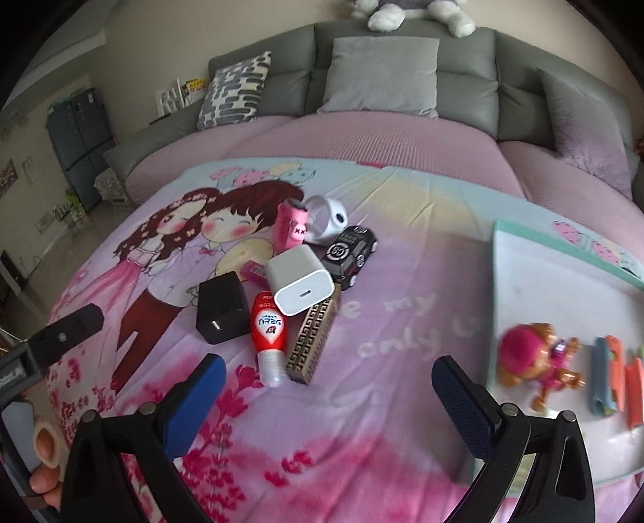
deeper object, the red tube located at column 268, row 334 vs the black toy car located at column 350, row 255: black toy car
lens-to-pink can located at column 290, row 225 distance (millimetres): 221
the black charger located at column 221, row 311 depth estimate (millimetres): 175
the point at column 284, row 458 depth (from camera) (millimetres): 125
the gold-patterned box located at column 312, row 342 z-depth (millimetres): 162
